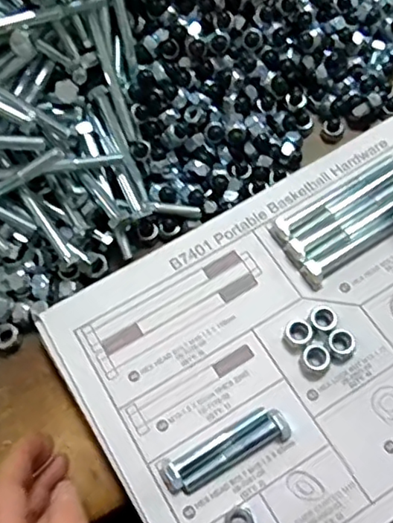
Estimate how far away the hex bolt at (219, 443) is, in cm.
34.8
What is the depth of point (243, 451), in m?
0.340
